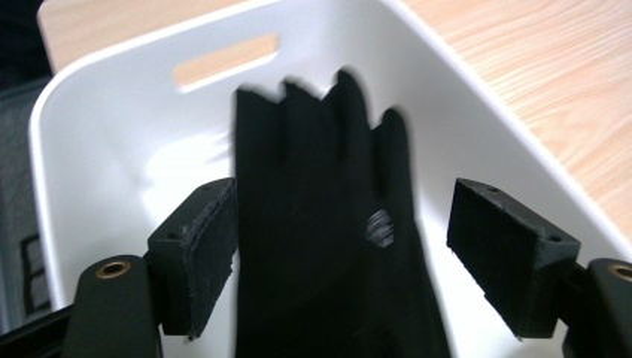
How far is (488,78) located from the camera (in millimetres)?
293

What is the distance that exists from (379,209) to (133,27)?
28.1 cm

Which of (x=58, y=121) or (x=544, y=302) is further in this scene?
(x=58, y=121)

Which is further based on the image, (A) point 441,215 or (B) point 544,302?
(A) point 441,215

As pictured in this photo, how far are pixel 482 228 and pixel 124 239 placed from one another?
19.5 cm

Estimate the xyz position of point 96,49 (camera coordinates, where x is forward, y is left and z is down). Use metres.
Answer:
(0.287, 0.196, -0.115)

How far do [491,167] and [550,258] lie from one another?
124 mm

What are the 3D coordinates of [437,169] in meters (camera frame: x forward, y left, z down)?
(0.221, -0.084, -0.006)

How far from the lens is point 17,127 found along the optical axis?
2.960 feet

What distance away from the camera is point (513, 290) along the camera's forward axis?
0.075m

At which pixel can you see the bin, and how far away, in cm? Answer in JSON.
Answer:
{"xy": [112, 134], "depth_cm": 19.8}

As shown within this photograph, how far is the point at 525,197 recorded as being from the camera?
16.6 cm

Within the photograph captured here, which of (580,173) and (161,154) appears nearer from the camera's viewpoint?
(161,154)

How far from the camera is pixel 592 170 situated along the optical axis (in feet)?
0.849

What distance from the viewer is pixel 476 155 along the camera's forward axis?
186mm

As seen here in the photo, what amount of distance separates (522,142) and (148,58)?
0.199 m

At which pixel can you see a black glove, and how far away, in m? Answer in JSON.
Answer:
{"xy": [321, 185], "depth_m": 0.213}

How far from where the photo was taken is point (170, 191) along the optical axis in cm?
23.5

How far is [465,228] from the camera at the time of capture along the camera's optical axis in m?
0.093
